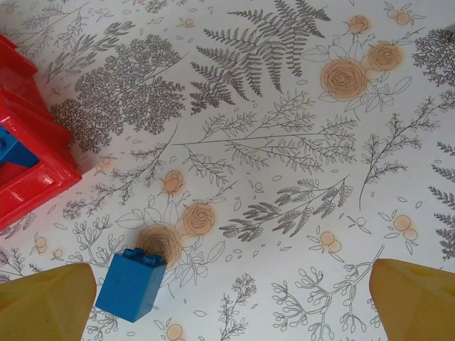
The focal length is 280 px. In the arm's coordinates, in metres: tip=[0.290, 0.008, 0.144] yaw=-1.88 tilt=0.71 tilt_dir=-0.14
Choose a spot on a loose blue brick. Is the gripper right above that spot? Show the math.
Loose blue brick: pixel (133, 284)
Spot straight below the gripper: (255, 258)
Error right in the image ≈ -0.085 m
Error up in the image ≈ -0.016 m
Image right, in the arm's axes = (cos(yaw), sin(yaw)) = (cos(-1.88), sin(-1.88)) = (-0.304, -0.953)
Image up, in the arm's axes = (-sin(yaw), cos(yaw)) = (0.953, -0.304)
Move = error right × image right + error up × image up = -0.085 × (-0.304, -0.953) + (-0.016) × (0.953, -0.304) = (0.011, 0.086) m
Goal = tip + move = (0.290, 0.008) + (0.011, 0.086) = (0.301, 0.094) m
Length of the move = √(0.011² + 0.086²) = 0.087 m
Lined up (within 0.02 m)? 0.087 ≥ 0.02, so no
